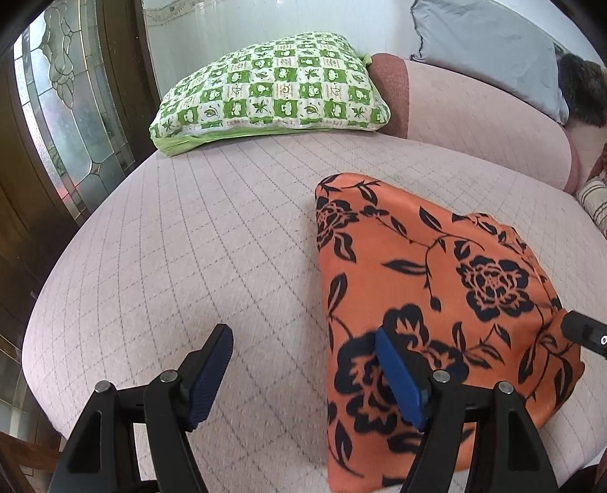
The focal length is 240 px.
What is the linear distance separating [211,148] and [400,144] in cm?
40.4

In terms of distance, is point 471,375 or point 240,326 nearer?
point 471,375

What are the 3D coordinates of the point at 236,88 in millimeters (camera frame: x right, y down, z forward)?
(-126, -303, 379)

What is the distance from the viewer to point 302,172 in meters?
0.367

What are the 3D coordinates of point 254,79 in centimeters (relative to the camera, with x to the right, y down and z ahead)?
(-9.4, -32.8, 38.5)

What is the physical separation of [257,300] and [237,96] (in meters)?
0.380

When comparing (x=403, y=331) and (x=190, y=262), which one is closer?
(x=403, y=331)

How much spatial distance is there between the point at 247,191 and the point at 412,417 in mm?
330

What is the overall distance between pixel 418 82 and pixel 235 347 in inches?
26.12

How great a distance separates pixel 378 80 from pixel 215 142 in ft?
1.407

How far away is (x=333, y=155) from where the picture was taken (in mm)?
408

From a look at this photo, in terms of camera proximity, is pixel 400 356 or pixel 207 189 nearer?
pixel 400 356

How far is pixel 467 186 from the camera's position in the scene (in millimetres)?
356

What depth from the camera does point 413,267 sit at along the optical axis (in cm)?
16.9

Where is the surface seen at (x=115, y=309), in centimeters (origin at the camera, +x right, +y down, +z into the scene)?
(-21.4, 6.8, 20.7)

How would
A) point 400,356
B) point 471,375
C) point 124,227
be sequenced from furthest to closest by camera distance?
point 124,227 → point 471,375 → point 400,356

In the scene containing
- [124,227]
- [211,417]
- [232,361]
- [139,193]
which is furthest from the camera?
[139,193]

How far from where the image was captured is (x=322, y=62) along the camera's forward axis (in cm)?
38.6

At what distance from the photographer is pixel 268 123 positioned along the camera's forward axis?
1.380 feet

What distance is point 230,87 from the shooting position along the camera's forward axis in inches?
14.82

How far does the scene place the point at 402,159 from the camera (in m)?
0.408

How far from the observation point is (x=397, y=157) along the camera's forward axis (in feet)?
1.366

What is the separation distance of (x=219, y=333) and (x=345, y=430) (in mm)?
83
